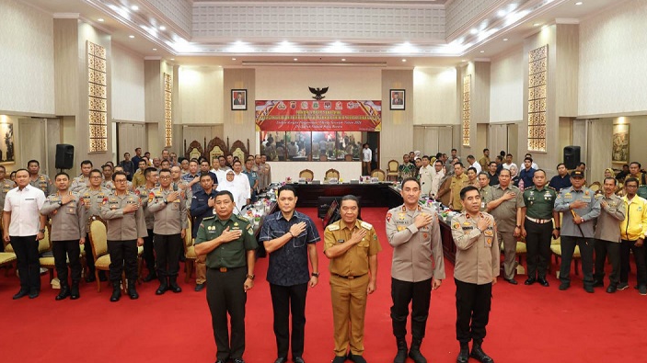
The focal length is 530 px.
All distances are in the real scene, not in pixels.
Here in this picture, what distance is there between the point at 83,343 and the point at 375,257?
2.96 m

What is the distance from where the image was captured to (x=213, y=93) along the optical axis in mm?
20327

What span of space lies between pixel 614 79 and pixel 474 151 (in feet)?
24.2

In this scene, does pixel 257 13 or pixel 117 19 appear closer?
pixel 117 19

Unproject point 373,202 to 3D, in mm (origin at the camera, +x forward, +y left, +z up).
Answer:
(14899, -1406, -597)

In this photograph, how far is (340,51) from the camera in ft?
54.7

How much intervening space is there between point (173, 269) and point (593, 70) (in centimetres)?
991

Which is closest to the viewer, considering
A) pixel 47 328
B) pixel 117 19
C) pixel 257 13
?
pixel 47 328

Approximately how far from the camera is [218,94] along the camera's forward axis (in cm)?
2034

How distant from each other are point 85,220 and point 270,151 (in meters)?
12.8

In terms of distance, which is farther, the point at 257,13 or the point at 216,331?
the point at 257,13

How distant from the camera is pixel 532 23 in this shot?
39.8 ft

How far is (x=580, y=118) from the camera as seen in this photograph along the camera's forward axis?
39.8 feet

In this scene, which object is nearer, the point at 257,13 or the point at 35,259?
the point at 35,259

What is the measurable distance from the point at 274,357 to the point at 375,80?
15.3m

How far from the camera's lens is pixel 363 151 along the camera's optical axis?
1921 centimetres

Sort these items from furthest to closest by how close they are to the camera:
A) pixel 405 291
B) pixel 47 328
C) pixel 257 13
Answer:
pixel 257 13 → pixel 47 328 → pixel 405 291

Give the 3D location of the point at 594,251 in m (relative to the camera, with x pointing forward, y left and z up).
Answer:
(7.06, -3.65, -0.94)

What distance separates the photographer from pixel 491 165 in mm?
11361

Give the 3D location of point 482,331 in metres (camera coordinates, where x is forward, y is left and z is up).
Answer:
(4.58, -1.39, -1.31)

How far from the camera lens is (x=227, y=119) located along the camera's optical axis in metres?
19.6

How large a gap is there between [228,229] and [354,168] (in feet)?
50.1

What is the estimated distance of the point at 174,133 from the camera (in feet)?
62.7
